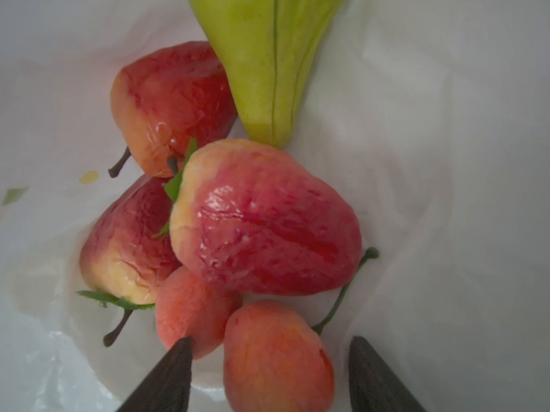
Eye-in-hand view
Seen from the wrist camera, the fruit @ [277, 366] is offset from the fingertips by 1cm to the right.
